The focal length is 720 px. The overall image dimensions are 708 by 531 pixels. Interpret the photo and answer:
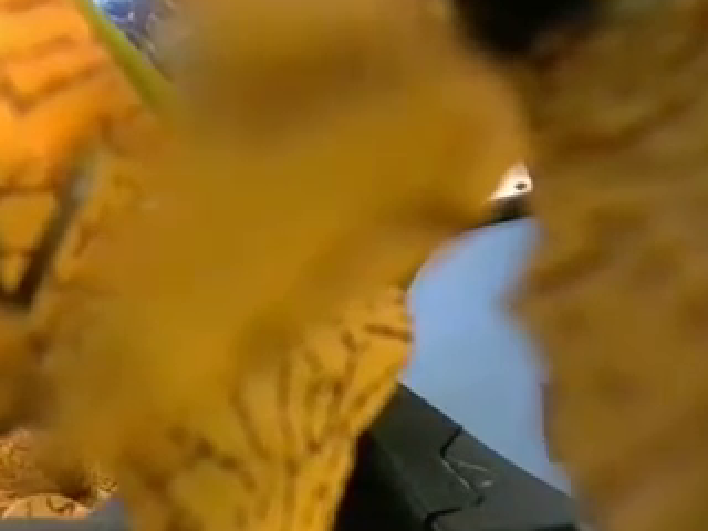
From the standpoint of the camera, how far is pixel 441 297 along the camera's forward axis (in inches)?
22.20

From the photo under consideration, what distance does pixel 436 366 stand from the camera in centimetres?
50.6

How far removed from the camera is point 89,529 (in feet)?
0.111

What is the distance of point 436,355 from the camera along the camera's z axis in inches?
20.26

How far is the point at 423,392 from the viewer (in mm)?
489

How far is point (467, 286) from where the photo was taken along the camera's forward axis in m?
0.569

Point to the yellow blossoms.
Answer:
[189, 237]
